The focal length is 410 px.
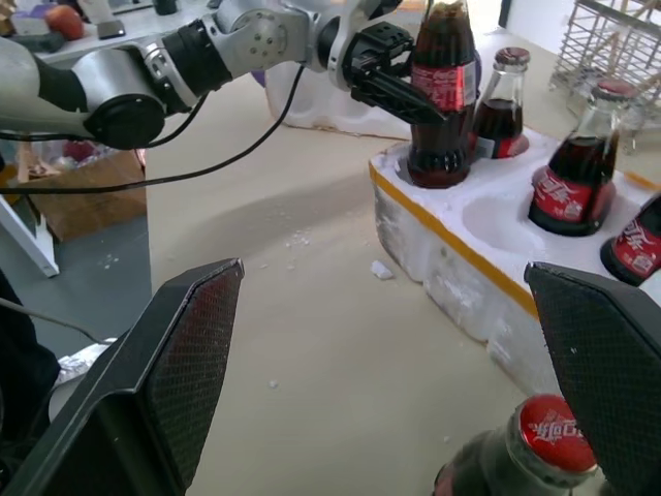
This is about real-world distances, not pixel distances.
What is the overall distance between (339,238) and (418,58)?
21.6cm

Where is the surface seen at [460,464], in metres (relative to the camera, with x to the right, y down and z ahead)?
(0.065, 0.105, 0.194)

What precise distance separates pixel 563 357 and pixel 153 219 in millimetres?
501

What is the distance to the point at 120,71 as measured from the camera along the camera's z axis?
33.6cm

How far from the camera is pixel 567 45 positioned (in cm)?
62.9

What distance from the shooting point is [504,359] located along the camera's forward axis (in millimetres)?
314

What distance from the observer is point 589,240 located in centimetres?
32.1

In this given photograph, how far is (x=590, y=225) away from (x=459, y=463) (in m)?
0.23

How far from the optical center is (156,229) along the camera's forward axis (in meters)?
0.49

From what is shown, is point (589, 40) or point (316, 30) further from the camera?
point (589, 40)

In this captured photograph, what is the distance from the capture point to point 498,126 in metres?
0.36

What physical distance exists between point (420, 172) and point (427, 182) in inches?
0.41

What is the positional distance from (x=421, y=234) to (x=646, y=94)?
43.4 cm

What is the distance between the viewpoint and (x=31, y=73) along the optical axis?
0.983 ft

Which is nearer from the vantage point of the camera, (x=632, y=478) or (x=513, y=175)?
(x=632, y=478)

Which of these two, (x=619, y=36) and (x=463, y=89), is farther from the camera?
(x=619, y=36)

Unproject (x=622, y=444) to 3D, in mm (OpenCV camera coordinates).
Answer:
(49, 33, 67)

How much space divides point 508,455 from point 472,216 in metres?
0.22

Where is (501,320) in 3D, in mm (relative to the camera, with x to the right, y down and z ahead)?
(128, 54, 296)

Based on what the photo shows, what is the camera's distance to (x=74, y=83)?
326mm

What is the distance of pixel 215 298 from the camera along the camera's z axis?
0.272 feet

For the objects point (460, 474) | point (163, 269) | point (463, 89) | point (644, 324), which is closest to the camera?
point (644, 324)

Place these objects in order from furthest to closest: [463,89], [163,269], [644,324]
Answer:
[163,269] > [463,89] > [644,324]
